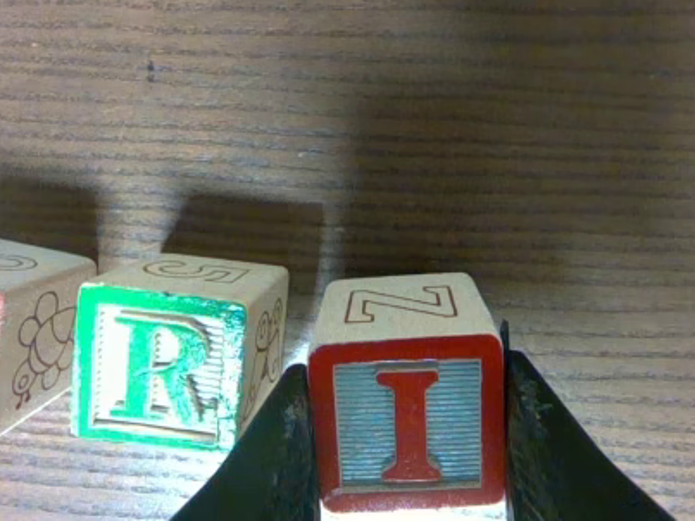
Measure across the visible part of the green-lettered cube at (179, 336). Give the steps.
Real size ≈ 3.7 cm
Opposite edges: (169, 446), (187, 255)
Apparent size = √((187 − 169)² + (446 − 255)²) = 192 px
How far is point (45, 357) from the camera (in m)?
0.111
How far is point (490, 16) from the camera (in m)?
0.117
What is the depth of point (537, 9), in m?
0.116
